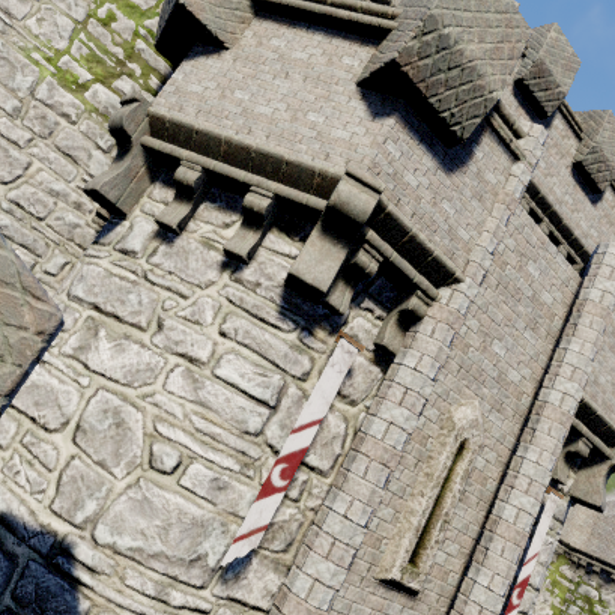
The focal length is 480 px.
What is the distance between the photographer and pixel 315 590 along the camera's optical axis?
5.22m

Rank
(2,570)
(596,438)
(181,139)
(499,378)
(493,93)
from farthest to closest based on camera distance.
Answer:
(596,438)
(499,378)
(181,139)
(493,93)
(2,570)

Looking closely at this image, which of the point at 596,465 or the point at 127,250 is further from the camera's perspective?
the point at 596,465

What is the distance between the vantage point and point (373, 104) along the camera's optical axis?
5.97 meters

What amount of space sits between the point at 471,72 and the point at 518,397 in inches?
191

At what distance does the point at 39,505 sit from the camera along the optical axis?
522cm

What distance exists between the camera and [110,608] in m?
4.78

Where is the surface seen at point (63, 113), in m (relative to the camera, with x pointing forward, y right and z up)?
(7.61, -3.73, 2.96)

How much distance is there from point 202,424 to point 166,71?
623 centimetres

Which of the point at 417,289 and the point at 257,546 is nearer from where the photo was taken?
the point at 257,546

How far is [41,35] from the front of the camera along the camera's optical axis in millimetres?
7482

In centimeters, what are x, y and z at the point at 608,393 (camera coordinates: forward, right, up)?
(822, 524, -151)

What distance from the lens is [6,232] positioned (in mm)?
7215

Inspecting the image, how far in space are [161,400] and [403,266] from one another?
3.30 meters

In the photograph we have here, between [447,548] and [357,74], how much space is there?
21.9ft

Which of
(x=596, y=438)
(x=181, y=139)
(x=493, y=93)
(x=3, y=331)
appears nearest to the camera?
(x=3, y=331)

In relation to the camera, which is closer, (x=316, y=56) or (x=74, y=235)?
(x=316, y=56)

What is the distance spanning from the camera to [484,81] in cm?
587

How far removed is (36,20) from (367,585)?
9.38 metres

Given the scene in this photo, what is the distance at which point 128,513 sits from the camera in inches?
198

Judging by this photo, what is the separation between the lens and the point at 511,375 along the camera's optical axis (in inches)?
299

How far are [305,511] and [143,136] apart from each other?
5309 millimetres

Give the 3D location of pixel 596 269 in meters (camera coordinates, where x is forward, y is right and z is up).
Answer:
(8.29, 5.01, 0.63)
